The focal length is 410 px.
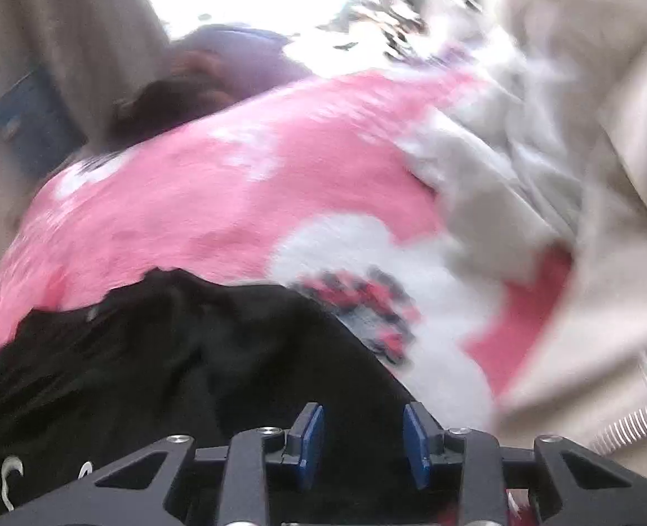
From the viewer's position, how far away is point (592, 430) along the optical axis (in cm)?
13.9

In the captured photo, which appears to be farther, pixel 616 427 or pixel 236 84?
pixel 236 84

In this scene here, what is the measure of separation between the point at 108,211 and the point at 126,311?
8.82 inches

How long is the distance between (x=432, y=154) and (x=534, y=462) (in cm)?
30.1

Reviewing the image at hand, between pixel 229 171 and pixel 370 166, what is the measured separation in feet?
0.560

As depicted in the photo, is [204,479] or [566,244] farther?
[566,244]

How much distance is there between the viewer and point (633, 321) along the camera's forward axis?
157 millimetres

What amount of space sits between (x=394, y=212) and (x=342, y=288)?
0.084 m

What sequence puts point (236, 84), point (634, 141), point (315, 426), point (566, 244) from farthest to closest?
point (236, 84) → point (566, 244) → point (634, 141) → point (315, 426)

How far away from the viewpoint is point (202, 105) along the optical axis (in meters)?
0.683

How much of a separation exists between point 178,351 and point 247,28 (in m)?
0.787

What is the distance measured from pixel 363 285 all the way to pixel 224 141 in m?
0.336

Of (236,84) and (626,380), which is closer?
(626,380)

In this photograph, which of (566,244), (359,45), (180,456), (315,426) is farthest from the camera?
(359,45)

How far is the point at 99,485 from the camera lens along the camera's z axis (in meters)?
0.065

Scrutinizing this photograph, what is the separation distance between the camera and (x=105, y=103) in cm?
141.8

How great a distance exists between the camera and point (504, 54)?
1.140 ft

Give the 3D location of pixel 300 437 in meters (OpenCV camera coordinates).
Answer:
(-0.007, 0.044, 0.097)

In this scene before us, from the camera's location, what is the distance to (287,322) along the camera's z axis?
0.881 feet

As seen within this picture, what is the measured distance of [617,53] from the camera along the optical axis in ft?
0.686

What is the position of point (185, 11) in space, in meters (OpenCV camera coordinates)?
(-0.676, -1.209, 1.632)

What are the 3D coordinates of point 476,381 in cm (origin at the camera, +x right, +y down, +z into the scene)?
(8.5, 6.5, 21.4)

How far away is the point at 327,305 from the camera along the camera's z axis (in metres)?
0.287
